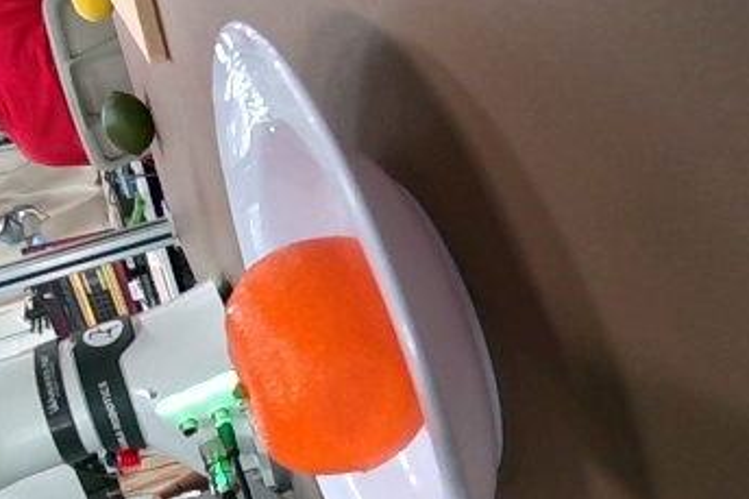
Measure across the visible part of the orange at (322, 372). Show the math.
Real size ≈ 6.6 cm
Edge pixels: (282, 250), (355, 469)
Apparent size = sqrt((355 - 282)^2 + (469 - 250)^2) = 231 px
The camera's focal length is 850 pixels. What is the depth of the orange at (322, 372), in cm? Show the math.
Depth = focal length * real size / apparent size = 850 * 6.6 / 231 = 24.3 cm
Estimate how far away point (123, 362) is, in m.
0.755
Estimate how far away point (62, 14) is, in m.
1.751
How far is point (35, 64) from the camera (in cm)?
179.2
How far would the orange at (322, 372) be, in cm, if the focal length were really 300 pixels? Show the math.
Depth = focal length * real size / apparent size = 300 * 6.6 / 231 = 8.6 cm
